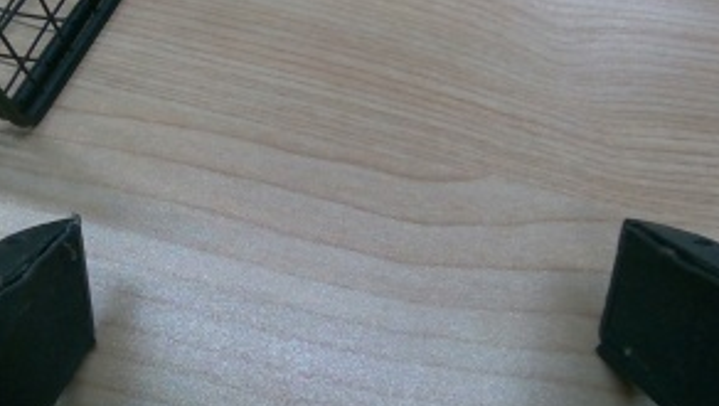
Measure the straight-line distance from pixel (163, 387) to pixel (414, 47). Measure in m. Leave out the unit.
0.092
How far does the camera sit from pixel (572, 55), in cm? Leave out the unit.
13.2
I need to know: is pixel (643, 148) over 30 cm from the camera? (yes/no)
No
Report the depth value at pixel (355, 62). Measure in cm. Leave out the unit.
12.5
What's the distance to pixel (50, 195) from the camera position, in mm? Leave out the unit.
103
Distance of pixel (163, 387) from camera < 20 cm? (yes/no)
Yes
